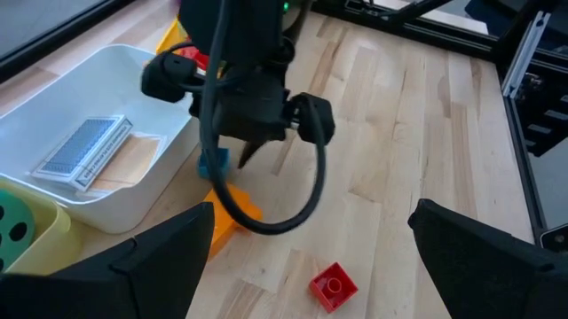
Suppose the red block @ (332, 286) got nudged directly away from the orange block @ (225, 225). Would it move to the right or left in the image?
right

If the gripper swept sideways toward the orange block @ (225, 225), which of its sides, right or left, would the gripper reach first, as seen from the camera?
right

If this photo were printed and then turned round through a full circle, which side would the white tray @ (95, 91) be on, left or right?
left

